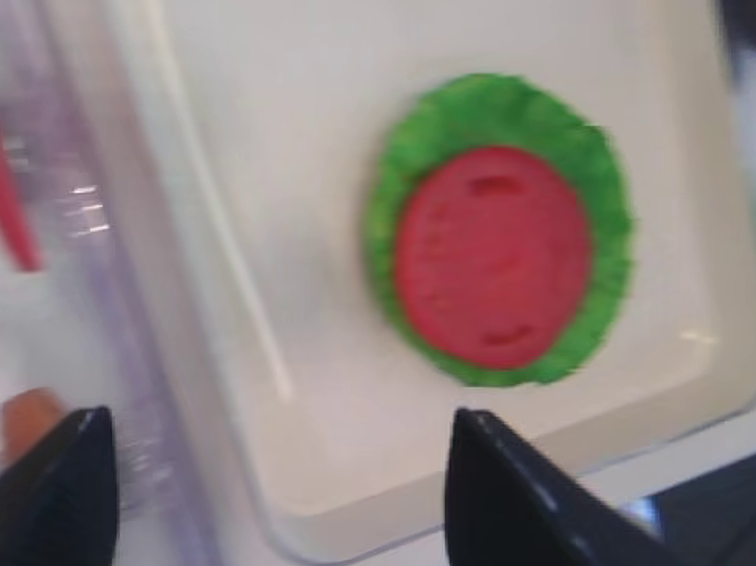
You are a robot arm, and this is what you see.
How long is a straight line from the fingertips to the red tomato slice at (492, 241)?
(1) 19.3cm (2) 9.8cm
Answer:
1
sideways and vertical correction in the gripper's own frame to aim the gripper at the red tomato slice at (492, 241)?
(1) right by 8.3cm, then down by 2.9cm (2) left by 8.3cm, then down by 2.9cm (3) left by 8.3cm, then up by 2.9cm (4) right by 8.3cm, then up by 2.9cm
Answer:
1
